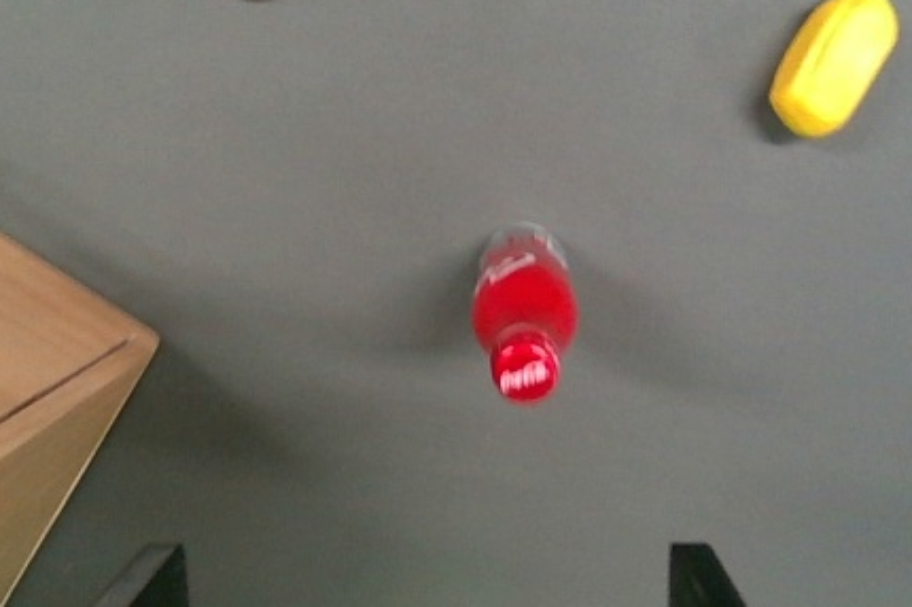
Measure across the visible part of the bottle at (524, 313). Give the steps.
True size ≈ 5.0 cm
Edge pixels: (471, 313), (575, 313)
Apparent size = 575 − 471 = 104 px
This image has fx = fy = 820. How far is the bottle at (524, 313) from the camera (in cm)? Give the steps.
Depth = focal length × true size ÷ apparent size = 820 × 5.0 ÷ 104 = 39.4 cm
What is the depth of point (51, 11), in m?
0.48
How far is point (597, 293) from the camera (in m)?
0.51
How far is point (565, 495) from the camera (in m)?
0.54
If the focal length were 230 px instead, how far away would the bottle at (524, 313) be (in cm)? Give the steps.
Depth = focal length × true size ÷ apparent size = 230 × 5.0 ÷ 104 = 11.1 cm
